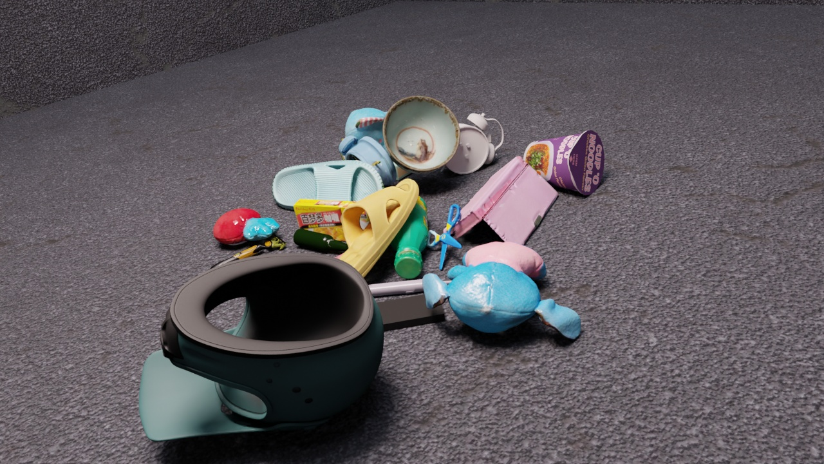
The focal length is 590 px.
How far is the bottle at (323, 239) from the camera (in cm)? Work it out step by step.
Edges: (293, 235), (347, 249)
Real span parallel to the image plane: about 10.1 cm
Span in the image = sqrt((347 - 293)^2 + (249 - 235)^2) = 56 px
Depth = focal length * real span / span in the image = 590 * 10.1 / 56 = 106.4 cm
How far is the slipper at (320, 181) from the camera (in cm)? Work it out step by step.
Edges: (272, 190), (380, 176)
Real span parallel to the image plane: about 22.1 cm
Span in the image = sqrt((380 - 272)^2 + (190 - 176)^2) = 109 px
Depth = focal length * real span / span in the image = 590 * 22.1 / 109 = 119.6 cm
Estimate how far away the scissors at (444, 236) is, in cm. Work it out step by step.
Edges: (456, 204), (440, 269)
Real span parallel to the image plane: about 11.5 cm
Span in the image = sqrt((456 - 440)^2 + (269 - 204)^2) = 67 px
Depth = focal length * real span / span in the image = 590 * 11.5 / 67 = 101.3 cm
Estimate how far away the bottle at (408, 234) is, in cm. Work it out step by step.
Edges: (420, 196), (403, 278)
Real span parallel to the image plane: about 14.5 cm
Span in the image = sqrt((420 - 403)^2 + (278 - 196)^2) = 84 px
Depth = focal length * real span / span in the image = 590 * 14.5 / 84 = 101.8 cm
